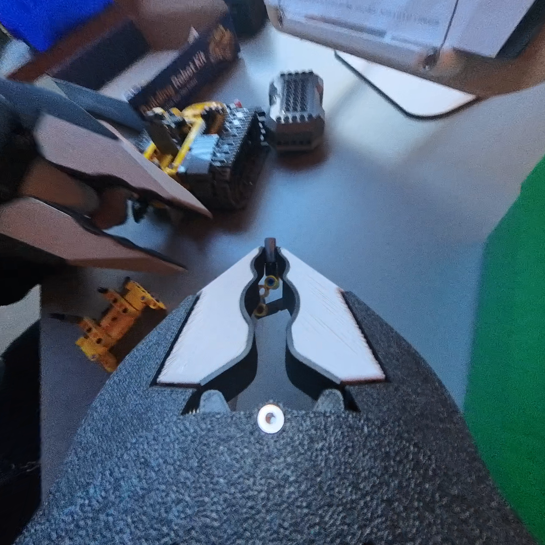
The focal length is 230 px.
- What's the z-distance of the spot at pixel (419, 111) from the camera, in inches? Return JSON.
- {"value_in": 9.4}
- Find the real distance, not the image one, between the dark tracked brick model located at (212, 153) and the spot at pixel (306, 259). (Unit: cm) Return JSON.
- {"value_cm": 12.7}
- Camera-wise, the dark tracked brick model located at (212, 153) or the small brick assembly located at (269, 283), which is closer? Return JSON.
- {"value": "small brick assembly"}
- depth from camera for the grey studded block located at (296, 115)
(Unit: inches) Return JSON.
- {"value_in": 9.2}
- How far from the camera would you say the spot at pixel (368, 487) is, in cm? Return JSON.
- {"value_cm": 4.2}
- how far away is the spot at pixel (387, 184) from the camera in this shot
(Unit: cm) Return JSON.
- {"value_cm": 21.7}
